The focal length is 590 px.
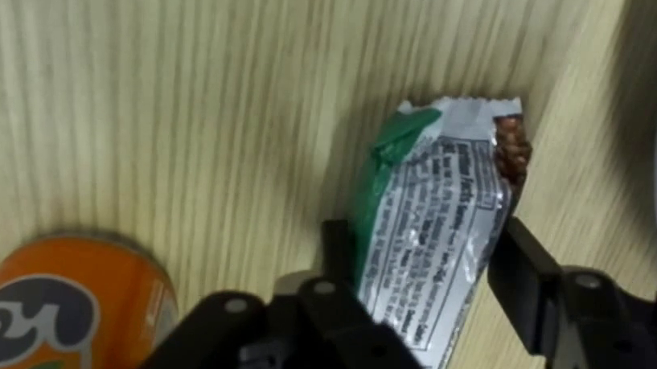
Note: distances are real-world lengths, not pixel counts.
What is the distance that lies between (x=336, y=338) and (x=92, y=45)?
0.10 metres

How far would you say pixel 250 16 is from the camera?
0.15m

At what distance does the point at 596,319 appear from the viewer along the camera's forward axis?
0.365 ft

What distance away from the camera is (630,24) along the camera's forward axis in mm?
152

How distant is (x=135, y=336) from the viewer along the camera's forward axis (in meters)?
0.15

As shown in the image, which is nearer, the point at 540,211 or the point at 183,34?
the point at 183,34

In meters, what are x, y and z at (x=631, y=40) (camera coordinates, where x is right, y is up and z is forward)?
(0.078, 0.037, 0.154)

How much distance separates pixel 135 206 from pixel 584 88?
130mm

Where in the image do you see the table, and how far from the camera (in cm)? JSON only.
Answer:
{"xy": [133, 87], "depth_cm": 15.4}

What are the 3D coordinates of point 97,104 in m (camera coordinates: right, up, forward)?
(-0.061, 0.021, 0.155)

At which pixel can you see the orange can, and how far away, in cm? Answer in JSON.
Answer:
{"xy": [38, 360], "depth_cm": 12.8}

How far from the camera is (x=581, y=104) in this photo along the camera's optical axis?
0.534 ft

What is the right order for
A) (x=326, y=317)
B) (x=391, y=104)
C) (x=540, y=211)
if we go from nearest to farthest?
(x=326, y=317) < (x=391, y=104) < (x=540, y=211)

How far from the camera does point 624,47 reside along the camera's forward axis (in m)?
0.15

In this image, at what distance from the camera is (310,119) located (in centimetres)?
16.1

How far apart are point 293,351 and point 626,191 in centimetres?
11.7

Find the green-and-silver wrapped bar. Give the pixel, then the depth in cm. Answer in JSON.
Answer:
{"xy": [439, 208], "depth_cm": 14.4}

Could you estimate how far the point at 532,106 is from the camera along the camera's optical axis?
0.16 metres

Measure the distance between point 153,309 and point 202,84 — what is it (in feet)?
0.21
